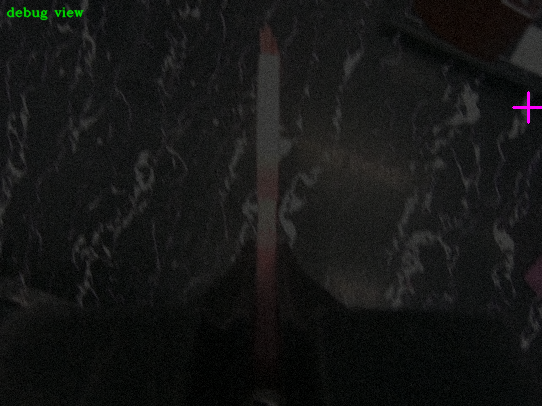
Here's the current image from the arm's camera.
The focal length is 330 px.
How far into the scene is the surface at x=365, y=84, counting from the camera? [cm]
~34.2 cm

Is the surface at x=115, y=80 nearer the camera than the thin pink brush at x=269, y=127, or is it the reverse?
the thin pink brush at x=269, y=127

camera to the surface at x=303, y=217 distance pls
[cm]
~35.8 cm

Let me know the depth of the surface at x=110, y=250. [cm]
~38.4 cm

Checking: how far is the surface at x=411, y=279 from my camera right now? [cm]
~35.1 cm

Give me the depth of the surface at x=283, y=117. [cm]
~35.2 cm

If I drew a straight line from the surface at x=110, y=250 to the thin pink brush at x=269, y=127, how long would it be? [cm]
~31.8 cm

